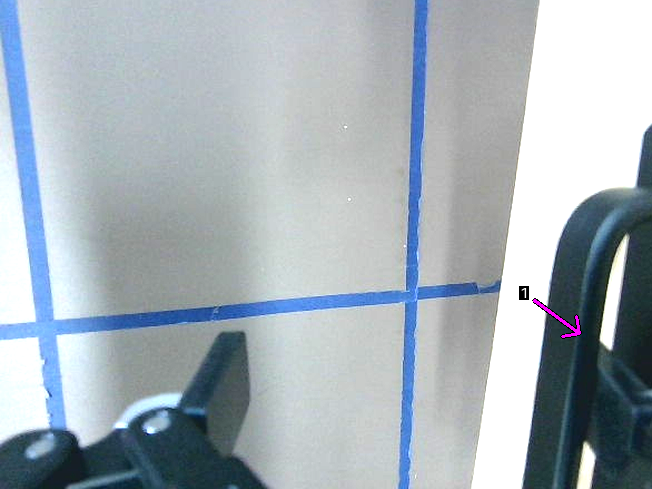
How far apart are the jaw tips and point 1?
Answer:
2.1 inches
